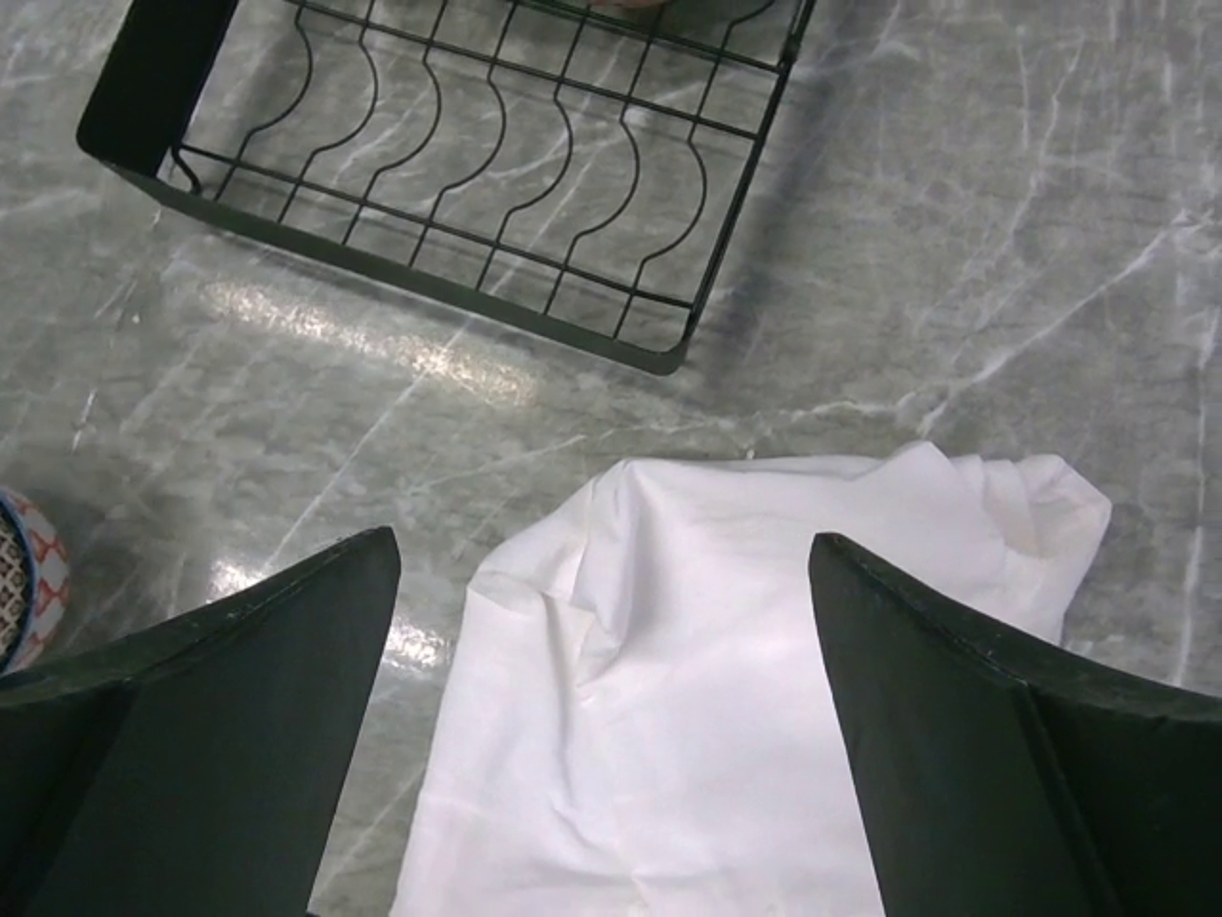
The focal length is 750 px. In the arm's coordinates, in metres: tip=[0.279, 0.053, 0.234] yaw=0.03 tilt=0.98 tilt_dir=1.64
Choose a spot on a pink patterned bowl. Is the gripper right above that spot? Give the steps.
Pink patterned bowl: at (31, 549)
Going straight down, the gripper lands at: (642, 538)
Error right in the image ≈ -0.271 m
Error up in the image ≈ -0.007 m
Image right, in the arm's axes = (cos(yaw), sin(yaw)) = (cos(0.03), sin(0.03)) = (1.000, 0.030)
Image up, in the arm's axes = (-sin(yaw), cos(yaw)) = (-0.030, 1.000)
Move = error right × image right + error up × image up = -0.271 × (1.000, 0.030) + (-0.007) × (-0.030, 1.000) = (-0.271, -0.015) m
Goal = tip + move = (0.279, 0.053) + (-0.271, -0.015) = (0.008, 0.038) m
Length of the move = √((-0.271)² + (-0.015)²) = 0.271 m
Lined up (within 0.02 m)? 0.271 ≥ 0.02, so no
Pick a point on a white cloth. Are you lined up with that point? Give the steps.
White cloth: at (638, 759)
Going straight down, the gripper lands at: (642, 538)
Error right in the image ≈ -0.003 m
Error up in the image ≈ -0.105 m
Image right, in the arm's axes = (cos(yaw), sin(yaw)) = (cos(0.03), sin(0.03)) = (1.000, 0.030)
Image up, in the arm's axes = (-sin(yaw), cos(yaw)) = (-0.030, 1.000)
Move = error right × image right + error up × image up = -0.003 × (1.000, 0.030) + (-0.105) × (-0.030, 1.000) = (0.000, -0.105) m
Goal = tip + move = (0.279, 0.053) + (0.000, -0.105) = (0.279, -0.052) m
Length of the move = √(0.000² + (-0.105)²) = 0.105 m
Lined up (within 0.02 m)? 0.105 ≥ 0.02, so no
